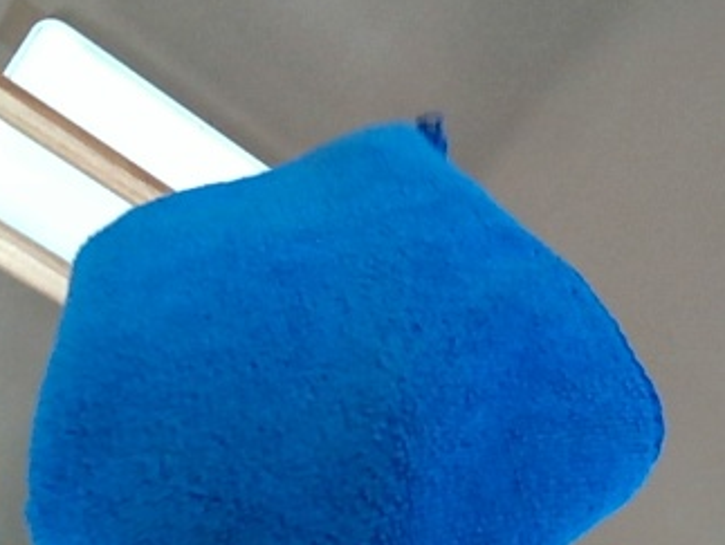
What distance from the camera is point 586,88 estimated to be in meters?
0.475

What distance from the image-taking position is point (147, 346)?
15.8 cm

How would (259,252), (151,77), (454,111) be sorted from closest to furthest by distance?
(259,252) → (151,77) → (454,111)

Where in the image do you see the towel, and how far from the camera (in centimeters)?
[346, 433], 14.1 centimeters

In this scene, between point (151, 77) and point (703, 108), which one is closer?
point (151, 77)

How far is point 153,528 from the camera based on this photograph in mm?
137

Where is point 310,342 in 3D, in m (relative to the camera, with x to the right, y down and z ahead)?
(-0.009, 0.012, 0.152)

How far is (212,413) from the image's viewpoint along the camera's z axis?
14.6 cm

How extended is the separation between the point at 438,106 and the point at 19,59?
205mm

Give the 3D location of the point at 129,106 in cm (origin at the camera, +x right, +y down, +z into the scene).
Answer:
(-11.2, -7.9, 43.0)

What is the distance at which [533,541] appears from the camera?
0.144 meters

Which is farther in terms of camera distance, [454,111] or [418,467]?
[454,111]

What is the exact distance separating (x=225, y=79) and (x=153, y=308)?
0.297m

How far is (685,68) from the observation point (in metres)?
0.482

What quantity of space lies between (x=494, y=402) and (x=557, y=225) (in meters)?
0.357

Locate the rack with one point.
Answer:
(41, 164)

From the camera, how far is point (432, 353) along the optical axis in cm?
15.1

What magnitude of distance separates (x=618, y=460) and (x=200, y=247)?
0.090 meters

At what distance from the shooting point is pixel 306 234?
6.91 inches
